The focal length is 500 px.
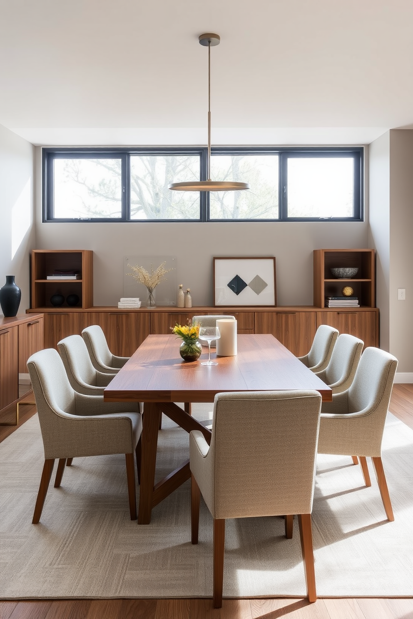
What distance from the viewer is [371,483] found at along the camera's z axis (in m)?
3.06

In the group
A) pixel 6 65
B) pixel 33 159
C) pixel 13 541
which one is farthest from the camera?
pixel 33 159

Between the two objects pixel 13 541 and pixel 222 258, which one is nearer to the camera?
pixel 13 541

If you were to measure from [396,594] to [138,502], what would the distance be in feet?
4.56

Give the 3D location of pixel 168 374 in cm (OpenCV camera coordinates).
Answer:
(-20, 35, 267)

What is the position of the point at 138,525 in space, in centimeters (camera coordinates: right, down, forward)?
(-34, 110, 254)

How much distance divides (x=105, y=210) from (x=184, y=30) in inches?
130

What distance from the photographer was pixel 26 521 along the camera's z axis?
2.59m

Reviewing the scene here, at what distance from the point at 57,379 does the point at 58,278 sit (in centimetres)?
328

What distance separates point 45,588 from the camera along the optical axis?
2027mm

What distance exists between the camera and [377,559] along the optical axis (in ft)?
7.37

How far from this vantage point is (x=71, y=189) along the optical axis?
6180 millimetres

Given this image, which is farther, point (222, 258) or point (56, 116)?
point (222, 258)

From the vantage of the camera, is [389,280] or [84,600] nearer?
[84,600]

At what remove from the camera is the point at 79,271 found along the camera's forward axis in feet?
20.0

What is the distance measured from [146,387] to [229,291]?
3795 mm

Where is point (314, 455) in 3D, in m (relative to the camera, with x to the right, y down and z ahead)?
(0.41, 0.55, 1.91)

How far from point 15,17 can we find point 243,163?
11.8 ft

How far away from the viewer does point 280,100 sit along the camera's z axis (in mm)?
4391

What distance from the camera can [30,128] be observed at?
520 cm

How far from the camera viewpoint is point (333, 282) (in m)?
6.12

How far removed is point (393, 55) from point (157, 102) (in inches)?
77.6

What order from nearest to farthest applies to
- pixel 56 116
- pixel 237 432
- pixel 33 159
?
pixel 237 432, pixel 56 116, pixel 33 159
